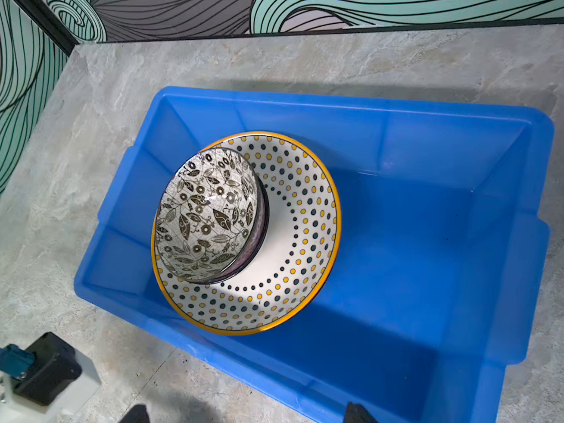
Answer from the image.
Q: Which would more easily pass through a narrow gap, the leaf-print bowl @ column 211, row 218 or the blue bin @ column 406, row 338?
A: The leaf-print bowl.
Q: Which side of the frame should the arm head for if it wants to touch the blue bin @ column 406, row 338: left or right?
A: Right.
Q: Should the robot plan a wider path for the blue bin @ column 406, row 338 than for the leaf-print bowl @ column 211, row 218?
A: Yes.
